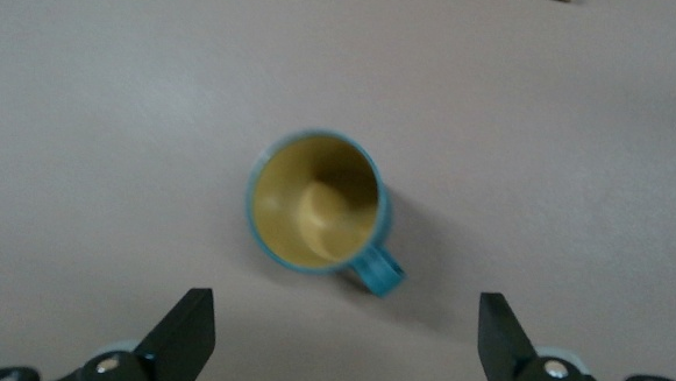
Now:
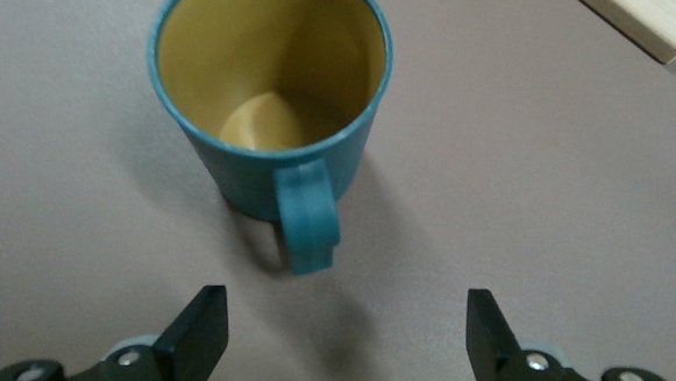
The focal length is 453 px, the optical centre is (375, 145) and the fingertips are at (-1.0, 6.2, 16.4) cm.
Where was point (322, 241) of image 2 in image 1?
[392, 284]
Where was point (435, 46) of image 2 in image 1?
[401, 81]
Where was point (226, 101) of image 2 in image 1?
[292, 208]
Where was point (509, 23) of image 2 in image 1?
[443, 34]
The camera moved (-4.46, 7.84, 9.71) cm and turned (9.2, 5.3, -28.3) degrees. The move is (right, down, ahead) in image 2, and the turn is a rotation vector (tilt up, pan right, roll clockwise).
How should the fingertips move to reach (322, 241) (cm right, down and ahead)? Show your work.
In image 1: (392, 284)
Lens distortion: small
Corrected for the turn = (392, 284) rotated by (-9.2, -5.3, 28.3) degrees = (260, 347)
Disparity in y = 347 - 241 = 106 px
Pixels from centre = 347 - 145 = 202 px
Depth = (focal length · move down - pixels from centre · move ahead) / disparity = (453 · 7.84 - 202 · 9.71) / 106 = (3551.52 - 1961.42) / 106 = 1590.1 / 106 = 15.0 cm
Right of the camera = (x - centre x) · depth / focal length = (322 - 375) · 15.0 / 453 = -1.8 cm
Down from the camera = (y - centre y) · depth / focal length = (241 - 145) · 15.0 / 453 = 3.2 cm
Offset = (right, down, depth) - fingertips = (-1.8, 3.2, 15.0) - (-1.0, 6.2, 16.4) = (-0.8, -3.0, -1.4) cm
Between the fingers? no
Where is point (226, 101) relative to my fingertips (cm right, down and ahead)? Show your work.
In image 1: (292, 208)
Lens distortion: small
Corrected for the turn = (292, 208) rotated by (-9.2, -5.3, 28.3) degrees = (207, 223)
Disparity in y = 223 - 101 = 122 px
Pixels from centre = 223 - 145 = 78 px
Depth = (focal length · move down - pixels from centre · move ahead) / disparity = (453 · 7.84 - 78 · 9.71) / 122 = (3551.52 - 757.38) / 122 = 2794.14 / 122 = 22.9 cm
Right of the camera = (x - centre x) · depth / focal length = (226 - 375) · 22.9 / 453 = -7.5 cm
Down from the camera = (y - centre y) · depth / focal length = (101 - 145) · 22.9 / 453 = -2.2 cm
Offset = (right, down, depth) - fingertips = (-7.5, -2.2, 22.9) - (-1.0, 6.2, 16.4) = (-6.5, -8.4, 6.5) cm
Between the fingers? no
